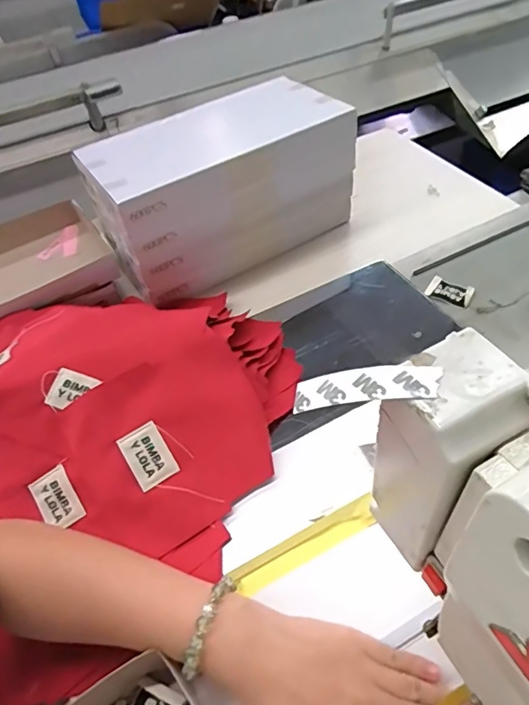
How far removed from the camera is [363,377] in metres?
0.20

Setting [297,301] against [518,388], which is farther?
[297,301]

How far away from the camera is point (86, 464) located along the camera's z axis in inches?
16.77

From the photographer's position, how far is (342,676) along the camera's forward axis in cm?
30.9

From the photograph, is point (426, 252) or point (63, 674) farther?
point (426, 252)

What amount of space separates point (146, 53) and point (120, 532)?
1.23m

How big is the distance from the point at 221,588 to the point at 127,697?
0.318ft

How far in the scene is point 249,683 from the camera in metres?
0.30

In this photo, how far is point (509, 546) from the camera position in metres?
0.16

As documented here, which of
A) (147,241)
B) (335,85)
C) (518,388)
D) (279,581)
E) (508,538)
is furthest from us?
(335,85)

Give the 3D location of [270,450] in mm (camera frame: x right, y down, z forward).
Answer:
(6, 90, 453)

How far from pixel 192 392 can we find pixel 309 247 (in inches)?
12.50

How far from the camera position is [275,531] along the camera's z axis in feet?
1.33

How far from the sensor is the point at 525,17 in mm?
1341

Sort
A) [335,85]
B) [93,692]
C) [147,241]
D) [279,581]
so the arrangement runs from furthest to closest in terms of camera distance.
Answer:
1. [335,85]
2. [147,241]
3. [279,581]
4. [93,692]

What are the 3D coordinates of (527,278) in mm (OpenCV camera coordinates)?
(307, -86, 582)

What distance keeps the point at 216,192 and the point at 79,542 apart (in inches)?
14.66

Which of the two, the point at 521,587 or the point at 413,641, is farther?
the point at 413,641

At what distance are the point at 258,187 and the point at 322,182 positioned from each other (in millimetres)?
109

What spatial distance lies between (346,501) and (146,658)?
18.7cm

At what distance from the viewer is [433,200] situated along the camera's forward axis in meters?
0.73

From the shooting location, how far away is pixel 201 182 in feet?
1.74

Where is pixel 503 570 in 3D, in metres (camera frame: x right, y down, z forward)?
(0.080, 0.073, 0.167)
